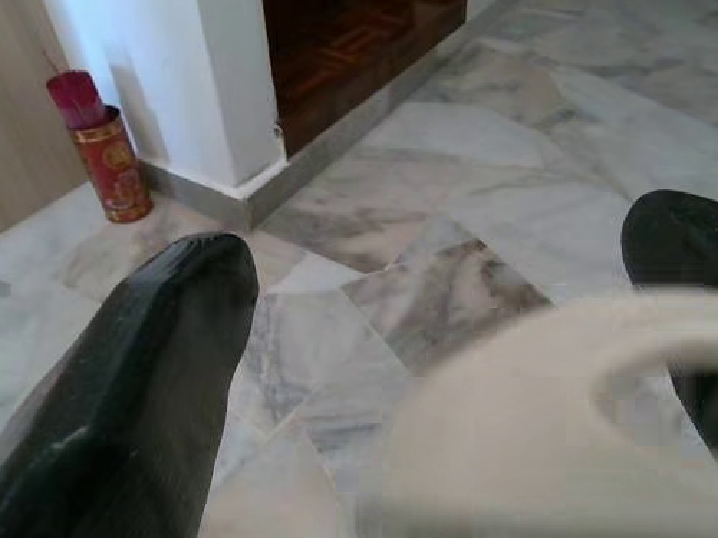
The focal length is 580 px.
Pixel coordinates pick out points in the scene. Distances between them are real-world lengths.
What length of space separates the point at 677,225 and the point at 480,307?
3.221ft

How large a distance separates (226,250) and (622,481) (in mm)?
67

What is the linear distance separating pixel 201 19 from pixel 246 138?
0.798 ft

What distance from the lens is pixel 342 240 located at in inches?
46.73

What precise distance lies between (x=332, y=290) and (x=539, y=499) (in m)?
1.030

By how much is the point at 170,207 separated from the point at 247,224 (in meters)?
0.205

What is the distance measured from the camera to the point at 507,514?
63mm

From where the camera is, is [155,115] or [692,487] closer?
[692,487]

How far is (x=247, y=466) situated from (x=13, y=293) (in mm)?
597

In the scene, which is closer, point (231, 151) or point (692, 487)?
point (692, 487)

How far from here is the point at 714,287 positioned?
74mm

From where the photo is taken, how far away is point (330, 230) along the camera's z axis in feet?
3.979

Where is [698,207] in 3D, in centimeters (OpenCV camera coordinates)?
(6.0, -1.1, 9.9)

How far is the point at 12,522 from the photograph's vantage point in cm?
6.9

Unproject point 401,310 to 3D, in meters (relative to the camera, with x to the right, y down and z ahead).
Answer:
(0.077, 0.075, 1.053)

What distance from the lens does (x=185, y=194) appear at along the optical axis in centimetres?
124.4

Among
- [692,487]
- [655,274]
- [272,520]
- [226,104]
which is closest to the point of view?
[692,487]

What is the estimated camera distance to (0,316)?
42.25 inches

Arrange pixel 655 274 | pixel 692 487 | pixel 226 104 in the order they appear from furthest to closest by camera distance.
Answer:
pixel 226 104
pixel 655 274
pixel 692 487

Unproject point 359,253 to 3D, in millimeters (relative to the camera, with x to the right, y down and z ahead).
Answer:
(2, -32, 1161)

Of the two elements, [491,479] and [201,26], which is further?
[201,26]

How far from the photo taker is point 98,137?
43.61 inches

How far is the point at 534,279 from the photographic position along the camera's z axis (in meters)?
1.097
